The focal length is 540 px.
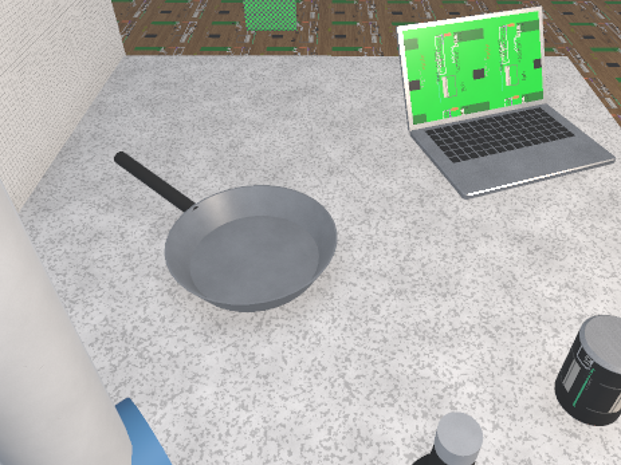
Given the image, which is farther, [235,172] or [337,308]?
[235,172]

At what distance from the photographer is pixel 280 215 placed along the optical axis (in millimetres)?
860

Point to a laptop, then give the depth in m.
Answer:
(488, 103), 1.049 m

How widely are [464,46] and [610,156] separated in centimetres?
33.7

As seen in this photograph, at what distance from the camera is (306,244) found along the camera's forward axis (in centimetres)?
81.6

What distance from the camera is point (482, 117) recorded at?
1.05 m

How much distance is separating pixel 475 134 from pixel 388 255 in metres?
0.36

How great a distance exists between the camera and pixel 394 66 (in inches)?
49.02

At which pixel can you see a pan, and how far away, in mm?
(244, 243), 822 mm

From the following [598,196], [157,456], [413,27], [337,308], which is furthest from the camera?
[413,27]

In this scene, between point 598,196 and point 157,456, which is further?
point 598,196

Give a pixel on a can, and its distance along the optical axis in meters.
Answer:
[604, 369], 0.531 meters

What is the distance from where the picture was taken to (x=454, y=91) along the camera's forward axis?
1024 millimetres

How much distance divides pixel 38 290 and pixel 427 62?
2.917ft

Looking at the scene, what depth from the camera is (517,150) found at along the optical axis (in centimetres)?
96.3

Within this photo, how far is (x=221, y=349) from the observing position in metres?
0.69

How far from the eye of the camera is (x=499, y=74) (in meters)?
1.04

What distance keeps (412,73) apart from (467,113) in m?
0.14

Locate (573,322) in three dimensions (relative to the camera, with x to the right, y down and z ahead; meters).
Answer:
(0.345, 0.118, 0.698)

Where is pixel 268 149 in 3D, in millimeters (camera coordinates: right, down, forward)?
(-77, -155, 1008)
